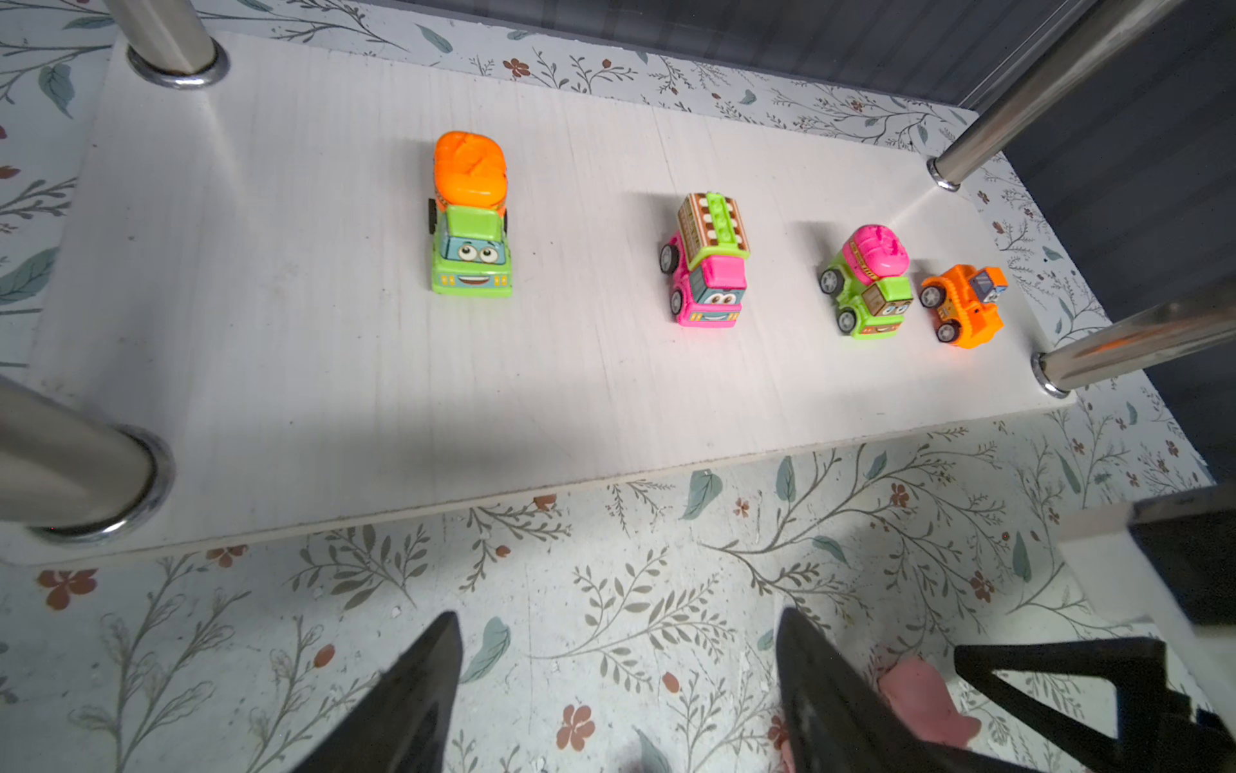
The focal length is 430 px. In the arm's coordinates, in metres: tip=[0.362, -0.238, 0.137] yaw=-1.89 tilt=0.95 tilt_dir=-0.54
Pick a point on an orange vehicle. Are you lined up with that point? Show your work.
Orange vehicle: pixel (963, 294)
Spot straight below the gripper: (535, 625)
Offset right in the image: about 0.220 m
Offset up in the image: about 0.157 m
Image right, in the arm's axes = (cos(yaw), sin(yaw)) = (cos(-1.89), sin(-1.89)) = (-0.314, -0.949)
Image up, in the arm's axes = (-sin(yaw), cos(yaw)) = (0.949, -0.314)
Move = offset right * image right + offset up * image up = 0.220 * (-0.314, -0.949) + 0.157 * (0.949, -0.314) = (0.080, -0.258) m
New position = tip + move = (0.362, -0.238) + (0.080, -0.258) = (0.442, -0.496) m
Length of the move = sqrt(0.080^2 + (-0.258)^2) = 0.270 m
Lined up (within 0.02 m)? 0.270 >= 0.02, so no
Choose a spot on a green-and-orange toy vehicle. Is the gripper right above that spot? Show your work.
Green-and-orange toy vehicle: pixel (470, 269)
Spot straight below the gripper: (535, 625)
Offset right in the image: about -0.045 m
Offset up in the image: about 0.111 m
Image right, in the arm's axes = (cos(yaw), sin(yaw)) = (cos(-1.89), sin(-1.89)) = (-0.314, -0.949)
Image up, in the arm's axes = (-sin(yaw), cos(yaw)) = (0.949, -0.314)
Move = offset right * image right + offset up * image up = -0.045 * (-0.314, -0.949) + 0.111 * (0.949, -0.314) = (0.119, 0.008) m
New position = tip + move = (0.362, -0.238) + (0.119, 0.008) = (0.481, -0.230) m
Length of the move = sqrt(0.119^2 + 0.008^2) = 0.119 m
Lined up (within 0.02 m)? 0.119 >= 0.02, so no
